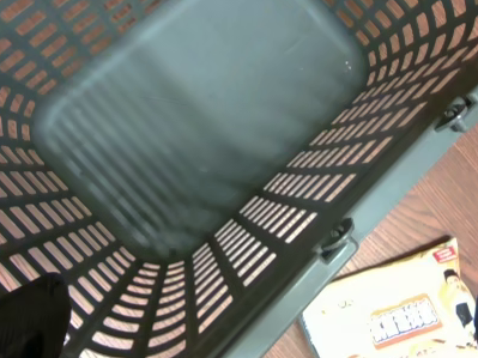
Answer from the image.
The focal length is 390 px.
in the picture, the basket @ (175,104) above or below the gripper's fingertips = above
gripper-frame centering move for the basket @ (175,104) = left by 11cm, down by 7cm
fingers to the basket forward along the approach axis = 36cm
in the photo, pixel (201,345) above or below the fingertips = below
